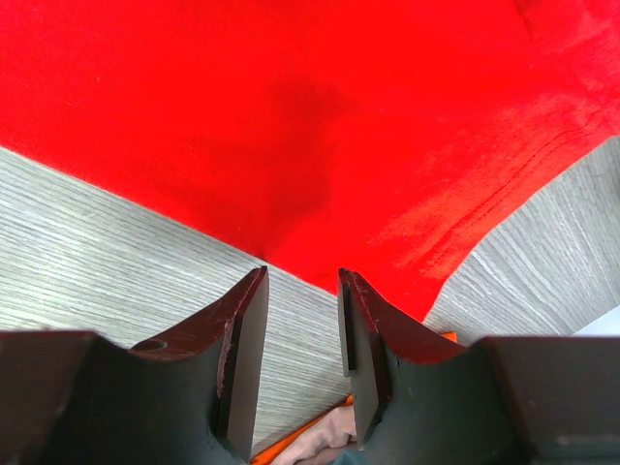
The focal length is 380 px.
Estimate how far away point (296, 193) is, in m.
0.141
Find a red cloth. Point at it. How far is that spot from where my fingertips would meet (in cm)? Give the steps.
Where the fingertips would meet: at (304, 278), depth ≈ 14.9 cm
Red cloth: at (362, 136), depth ≈ 13.3 cm
Ahead = object depth − fingertip depth = 13.3 − 14.9 = -1.6 cm
Right of the fingertips ≈ 2.1 cm
Down from the fingertips ≈ -5.2 cm
Total distance = √(ahead² + right² + down²) = √((-1.6)² + 2.1² + (-5.2)²) = 5.8 cm
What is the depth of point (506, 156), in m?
0.155
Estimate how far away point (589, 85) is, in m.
0.141
